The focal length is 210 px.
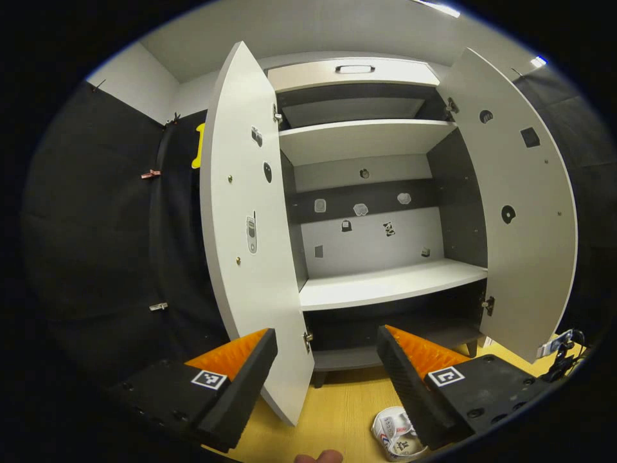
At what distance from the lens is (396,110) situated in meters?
0.580

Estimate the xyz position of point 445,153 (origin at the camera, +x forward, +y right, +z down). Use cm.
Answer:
(49.2, 41.9, -28.1)

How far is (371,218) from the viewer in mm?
670

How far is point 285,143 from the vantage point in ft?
1.670

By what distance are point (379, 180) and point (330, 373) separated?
29.39 inches

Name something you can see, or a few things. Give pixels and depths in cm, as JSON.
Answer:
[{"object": "higher shelf", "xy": [361, 134], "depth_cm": 48.6}, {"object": "shoe cabinet", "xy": [374, 193], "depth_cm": 66.6}]

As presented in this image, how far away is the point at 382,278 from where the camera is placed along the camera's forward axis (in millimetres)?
530

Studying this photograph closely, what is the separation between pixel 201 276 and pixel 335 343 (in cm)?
68.3

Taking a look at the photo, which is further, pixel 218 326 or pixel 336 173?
pixel 218 326

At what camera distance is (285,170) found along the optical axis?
550mm

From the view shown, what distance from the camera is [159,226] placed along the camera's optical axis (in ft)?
2.668

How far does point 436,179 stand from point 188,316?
1.262m

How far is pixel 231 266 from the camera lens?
19.3 centimetres

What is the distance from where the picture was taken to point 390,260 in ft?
2.165

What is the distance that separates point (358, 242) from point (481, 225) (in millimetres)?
401

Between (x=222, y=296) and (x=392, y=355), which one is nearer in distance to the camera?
(x=392, y=355)

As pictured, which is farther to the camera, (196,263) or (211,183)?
(196,263)

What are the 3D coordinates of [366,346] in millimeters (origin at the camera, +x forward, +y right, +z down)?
(467, 154, 359)
